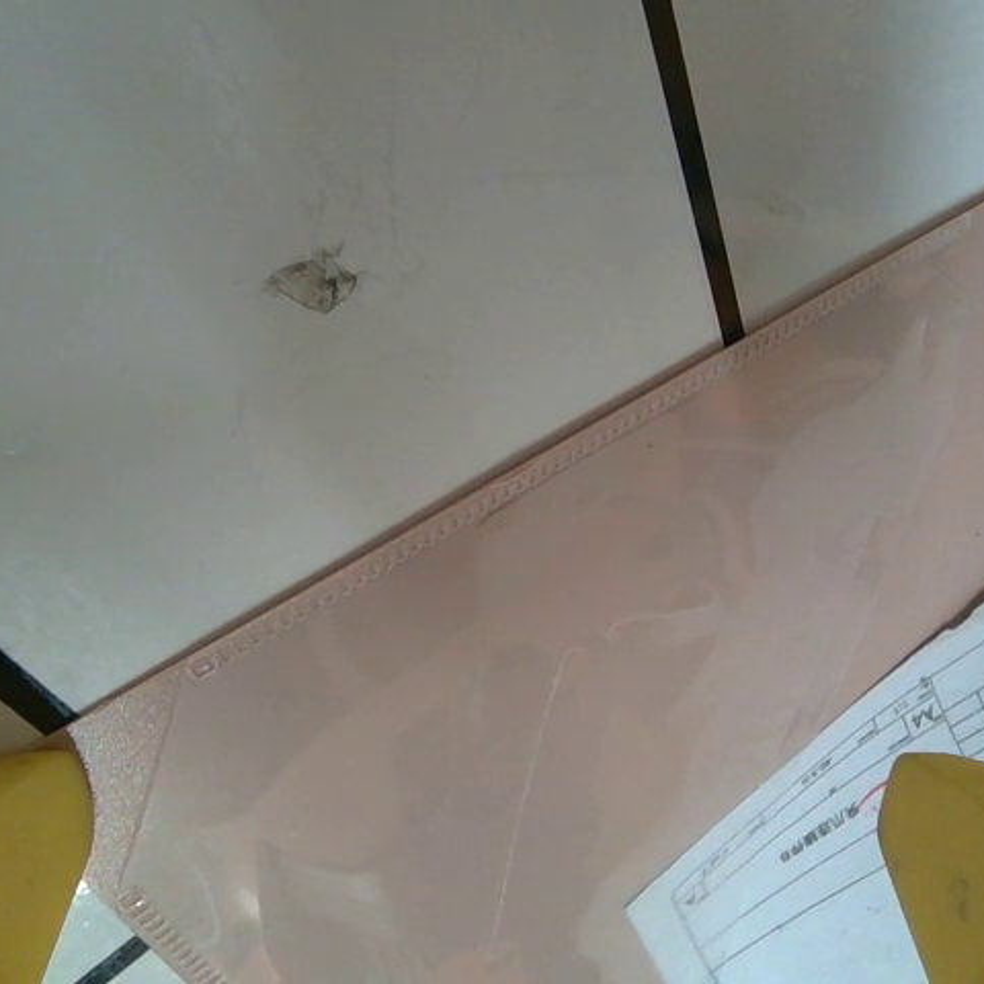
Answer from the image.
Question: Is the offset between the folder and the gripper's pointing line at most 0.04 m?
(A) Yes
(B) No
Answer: A

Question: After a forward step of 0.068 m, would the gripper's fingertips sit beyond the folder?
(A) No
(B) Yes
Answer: B

